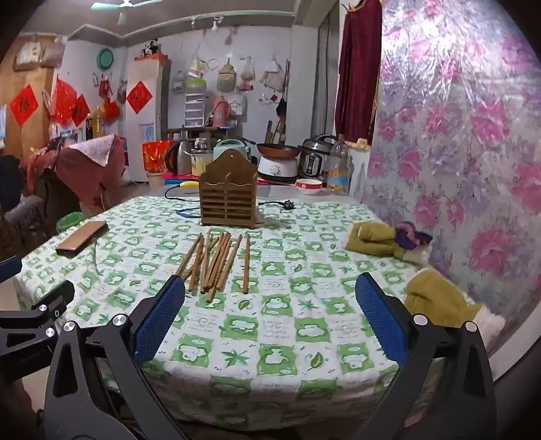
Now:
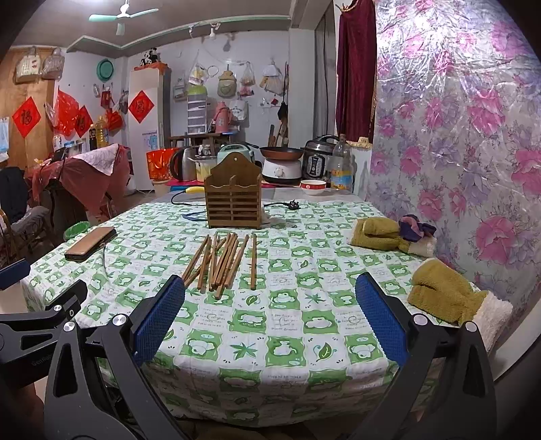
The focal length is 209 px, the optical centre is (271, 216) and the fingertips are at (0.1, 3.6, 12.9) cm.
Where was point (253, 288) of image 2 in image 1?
[245, 292]
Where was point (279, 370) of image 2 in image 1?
[271, 379]
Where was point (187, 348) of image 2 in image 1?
[178, 354]
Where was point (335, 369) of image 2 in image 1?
[326, 379]
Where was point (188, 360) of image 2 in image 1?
[179, 366]
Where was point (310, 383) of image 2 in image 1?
[301, 392]
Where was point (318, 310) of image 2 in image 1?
[310, 318]
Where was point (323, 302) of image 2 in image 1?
[316, 309]
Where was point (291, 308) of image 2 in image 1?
[284, 315]
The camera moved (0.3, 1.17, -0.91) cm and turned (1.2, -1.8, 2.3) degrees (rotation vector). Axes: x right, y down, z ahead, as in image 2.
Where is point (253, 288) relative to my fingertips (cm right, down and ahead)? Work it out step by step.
In image 1: (245, 292)
Lens distortion: small
Corrected for the turn = (245, 292) rotated by (-1.2, 1.8, -2.3) degrees = (255, 298)
Shift in y = 298 - 288 = 10 px
Pixels from centre = 298 - 216 = 82 px
Depth = (focal length * move down - pixels from centre * move ahead) / shift = (209 * 1.17 - 82 * (-0.91)) / 10 = (244.53 - (-74.62)) / 10 = 319.15 / 10 = 31.9 cm
Right of the camera: about -2.9 cm
Down from the camera: about 11.5 cm
From the fingertips = (right, down, depth) - fingertips = (-2.9, 11.5, 31.9) - (0.1, 3.6, 12.9) = (-3.0, 7.9, 19.0) cm
Would the fingertips close on that exact spot? no
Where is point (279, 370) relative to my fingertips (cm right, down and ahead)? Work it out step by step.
In image 1: (271, 379)
Lens distortion: too large to triangulate
Depth by eye: about 17.2 cm
Right of the camera: about 0.9 cm
Down from the camera: about 15.9 cm
From the fingertips = (right, down, depth) - fingertips = (0.9, 15.9, 17.2) - (0.1, 3.6, 12.9) = (0.8, 12.3, 4.3) cm
Would the fingertips close on that exact spot? no
